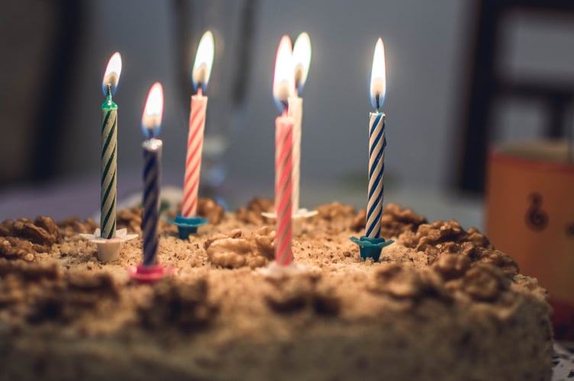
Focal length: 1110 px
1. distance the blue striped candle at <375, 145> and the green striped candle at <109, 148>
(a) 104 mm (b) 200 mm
a
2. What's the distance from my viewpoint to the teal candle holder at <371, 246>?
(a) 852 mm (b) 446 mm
b
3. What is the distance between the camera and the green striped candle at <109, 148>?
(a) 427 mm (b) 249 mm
a
